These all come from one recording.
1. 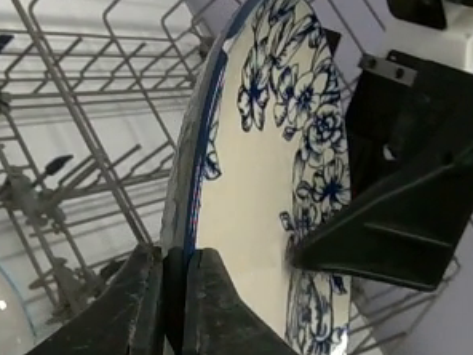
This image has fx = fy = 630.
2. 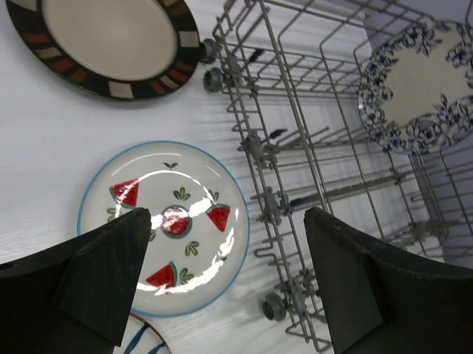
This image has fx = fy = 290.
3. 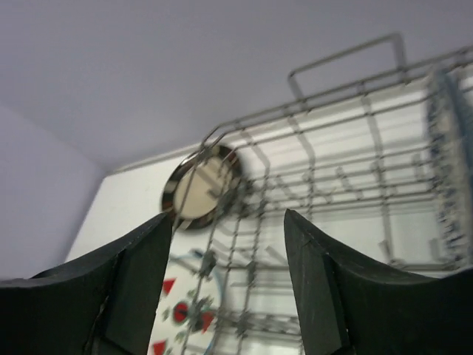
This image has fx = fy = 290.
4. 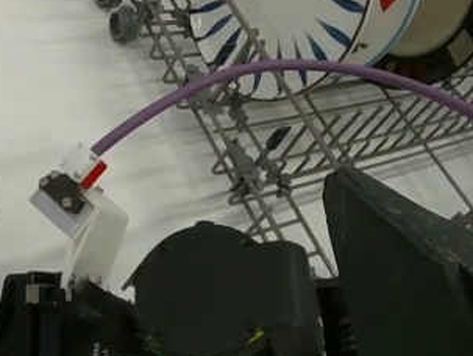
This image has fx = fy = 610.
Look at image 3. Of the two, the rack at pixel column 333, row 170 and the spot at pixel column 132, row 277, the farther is the rack at pixel column 333, row 170.
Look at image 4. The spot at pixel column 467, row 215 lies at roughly 620 mm from the camera.
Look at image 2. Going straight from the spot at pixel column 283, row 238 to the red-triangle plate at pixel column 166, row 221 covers 181 mm.
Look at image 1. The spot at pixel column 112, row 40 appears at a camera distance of 710 mm.
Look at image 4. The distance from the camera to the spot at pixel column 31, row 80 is 504 mm.
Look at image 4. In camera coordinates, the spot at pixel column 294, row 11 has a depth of 490 mm.
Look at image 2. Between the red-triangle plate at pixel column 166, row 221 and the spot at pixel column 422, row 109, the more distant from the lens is the spot at pixel column 422, row 109.
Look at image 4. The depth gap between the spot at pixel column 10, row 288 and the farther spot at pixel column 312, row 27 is 163 mm.
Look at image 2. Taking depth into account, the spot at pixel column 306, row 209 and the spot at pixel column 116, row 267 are 401 mm apart.
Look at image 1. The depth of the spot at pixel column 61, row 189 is 526 mm.
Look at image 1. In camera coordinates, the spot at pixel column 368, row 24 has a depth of 876 mm.
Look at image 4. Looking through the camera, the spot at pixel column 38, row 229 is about 437 mm away.
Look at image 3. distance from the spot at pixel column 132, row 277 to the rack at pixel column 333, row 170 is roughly 467 mm
